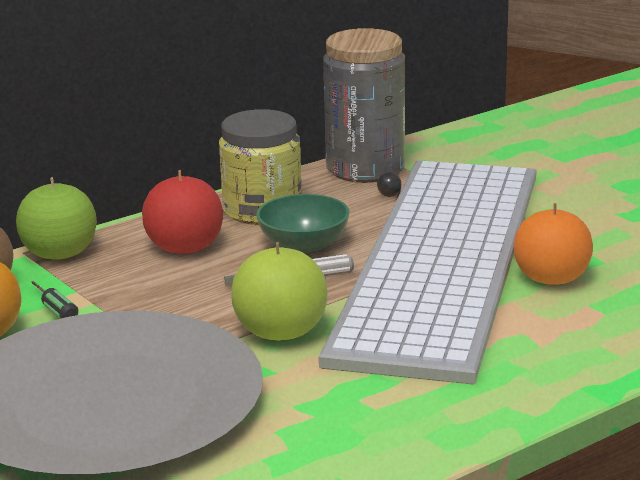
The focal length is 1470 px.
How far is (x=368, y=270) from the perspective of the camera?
4.428ft

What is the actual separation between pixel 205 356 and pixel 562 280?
1.101 feet

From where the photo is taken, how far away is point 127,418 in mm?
1146

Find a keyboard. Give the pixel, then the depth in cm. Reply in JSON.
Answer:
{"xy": [434, 275], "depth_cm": 133.1}

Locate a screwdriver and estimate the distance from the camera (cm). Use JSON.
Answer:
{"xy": [57, 302], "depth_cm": 130.0}

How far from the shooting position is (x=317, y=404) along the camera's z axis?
1.167 m

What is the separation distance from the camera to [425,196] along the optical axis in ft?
4.902

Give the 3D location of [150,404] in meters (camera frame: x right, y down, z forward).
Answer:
(-0.134, 0.130, 1.164)

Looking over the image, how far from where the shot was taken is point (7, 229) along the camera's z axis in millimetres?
1833

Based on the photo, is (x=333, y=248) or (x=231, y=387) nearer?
(x=231, y=387)

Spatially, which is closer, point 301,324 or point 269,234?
point 301,324

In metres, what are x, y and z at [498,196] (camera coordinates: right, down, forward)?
(0.181, -0.044, 1.489)

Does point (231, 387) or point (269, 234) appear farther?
point (269, 234)

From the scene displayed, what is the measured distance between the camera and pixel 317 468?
3.563 feet

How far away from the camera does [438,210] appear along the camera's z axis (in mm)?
1460

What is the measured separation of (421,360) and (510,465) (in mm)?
132

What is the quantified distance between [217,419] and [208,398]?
42 mm

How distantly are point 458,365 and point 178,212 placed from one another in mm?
334

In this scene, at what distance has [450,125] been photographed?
172.1 centimetres
